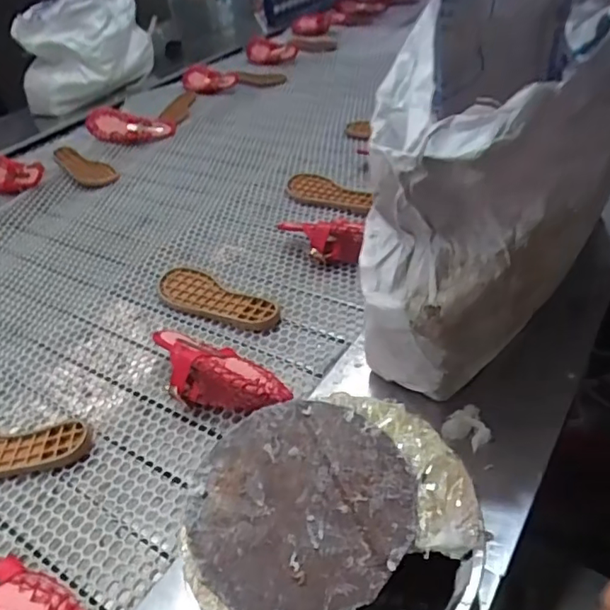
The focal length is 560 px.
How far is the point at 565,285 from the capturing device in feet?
2.35

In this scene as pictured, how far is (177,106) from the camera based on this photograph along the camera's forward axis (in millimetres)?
1365

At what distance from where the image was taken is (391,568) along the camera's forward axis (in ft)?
1.29

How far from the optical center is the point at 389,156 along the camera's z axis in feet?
1.55

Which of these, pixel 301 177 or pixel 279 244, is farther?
pixel 301 177

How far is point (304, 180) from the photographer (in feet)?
3.40

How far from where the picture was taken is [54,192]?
3.732ft

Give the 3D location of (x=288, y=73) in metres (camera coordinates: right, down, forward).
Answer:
(-0.044, -0.618, 1.497)

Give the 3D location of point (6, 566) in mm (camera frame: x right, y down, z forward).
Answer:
(-263, 230, 494)

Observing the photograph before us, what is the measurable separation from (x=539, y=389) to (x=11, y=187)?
41.80 inches

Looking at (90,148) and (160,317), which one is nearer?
(160,317)

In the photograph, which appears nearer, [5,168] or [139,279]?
[139,279]

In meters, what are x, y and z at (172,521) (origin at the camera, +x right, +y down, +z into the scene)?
(-0.129, 0.211, 0.547)

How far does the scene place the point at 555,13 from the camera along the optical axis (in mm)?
696

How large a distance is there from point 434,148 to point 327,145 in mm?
837

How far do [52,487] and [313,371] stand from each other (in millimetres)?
313

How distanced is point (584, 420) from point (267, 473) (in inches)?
30.92

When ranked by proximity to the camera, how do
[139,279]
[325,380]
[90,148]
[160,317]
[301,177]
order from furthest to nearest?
[90,148]
[301,177]
[139,279]
[160,317]
[325,380]

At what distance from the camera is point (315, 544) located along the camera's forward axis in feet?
1.35

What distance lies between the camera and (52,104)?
4.657 ft

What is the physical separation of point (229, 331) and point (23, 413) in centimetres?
27.2

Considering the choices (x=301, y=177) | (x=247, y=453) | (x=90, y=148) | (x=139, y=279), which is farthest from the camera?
(x=90, y=148)

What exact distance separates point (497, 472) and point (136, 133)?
1109 mm
